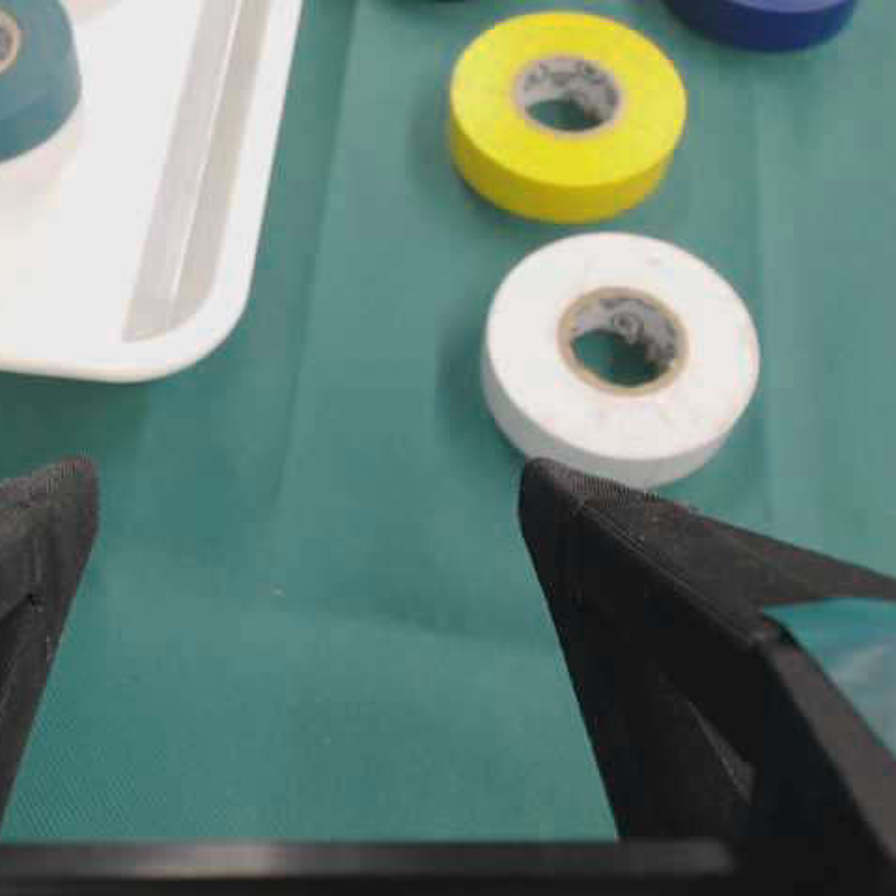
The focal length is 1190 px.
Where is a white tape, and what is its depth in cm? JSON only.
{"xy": [637, 288], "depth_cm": 35.1}
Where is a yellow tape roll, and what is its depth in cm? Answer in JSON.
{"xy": [532, 168], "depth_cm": 37.2}
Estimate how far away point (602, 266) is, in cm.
35.4
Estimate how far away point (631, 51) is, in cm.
39.5
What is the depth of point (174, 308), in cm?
36.2
